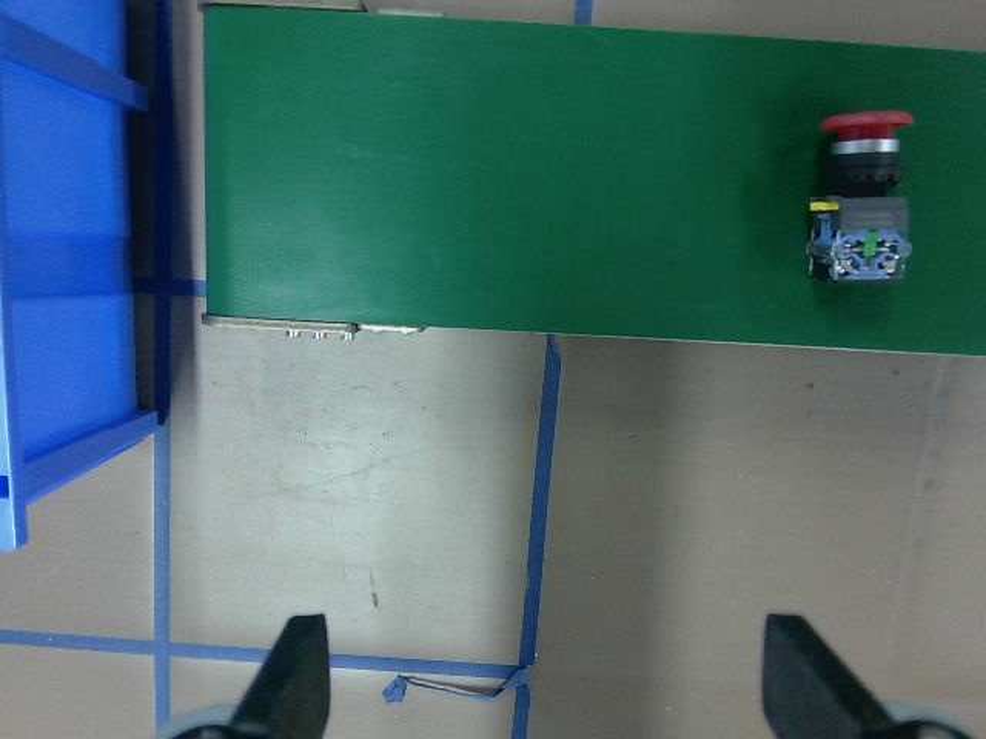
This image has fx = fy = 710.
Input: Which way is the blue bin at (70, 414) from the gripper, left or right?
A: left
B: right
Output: A: left
